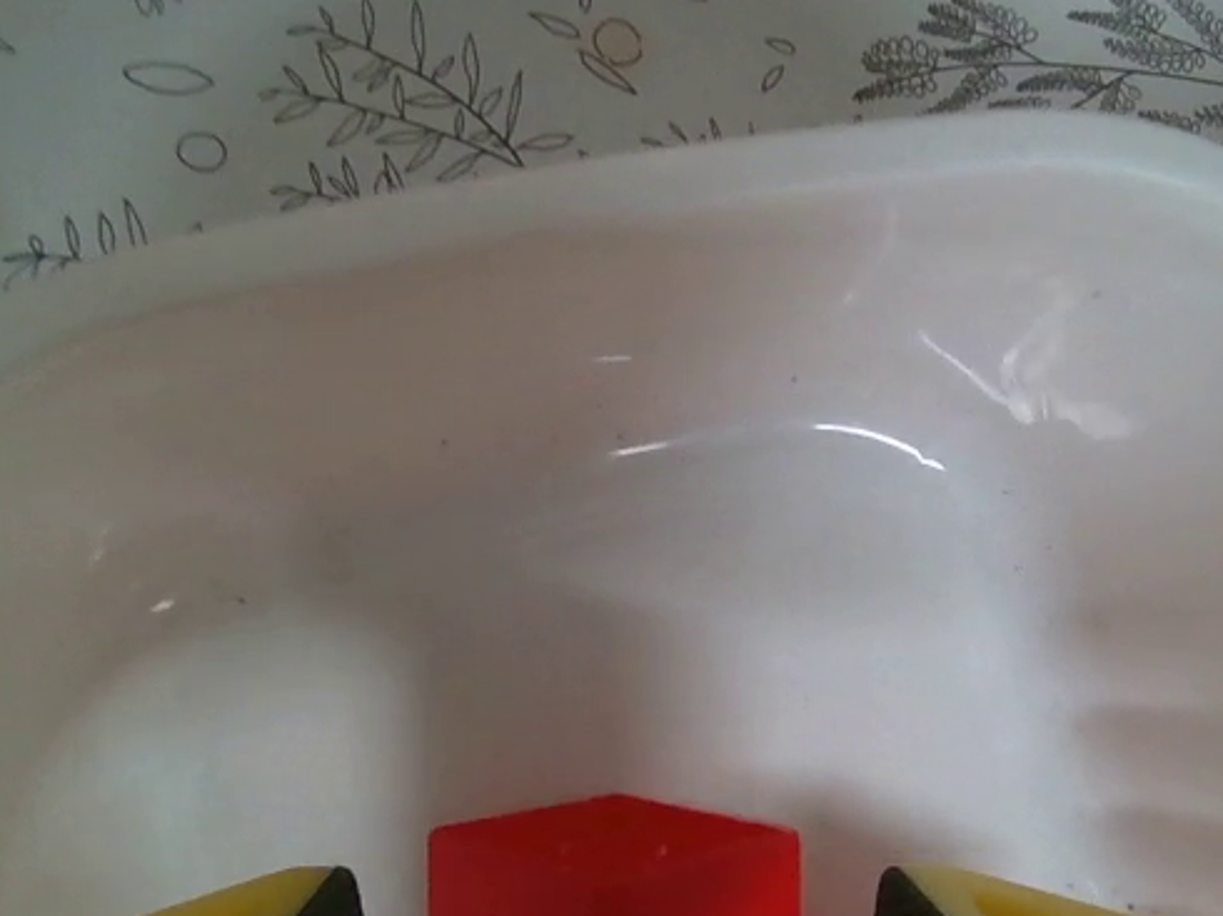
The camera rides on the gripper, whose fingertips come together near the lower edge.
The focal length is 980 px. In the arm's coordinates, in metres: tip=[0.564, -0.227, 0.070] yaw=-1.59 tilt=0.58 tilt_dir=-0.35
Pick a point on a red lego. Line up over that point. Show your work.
Red lego: at (610, 904)
Spot straight below the gripper: (601, 890)
Offset right in the image ≈ 0.000 m
Offset up in the image ≈ -0.001 m
Image right, in the arm's axes = (cos(yaw), sin(yaw)) = (cos(-1.59), sin(-1.59)) = (-0.019, -1.000)
Image up, in the arm's axes = (-sin(yaw), cos(yaw)) = (1.000, -0.019)
Move = offset right × image right + offset up × image up = 0.000 × (-0.019, -1.000) + (-0.001) × (1.000, -0.019) = (-0.001, 0.000) m
New position = tip + move = (0.564, -0.227) + (-0.001, 0.000) = (0.563, -0.227) m
Distance to move = √((-0.001)² + 0.000²) = 0.001 m
Already lined up (within 0.02 m)? 0.001 < 0.02, so yes
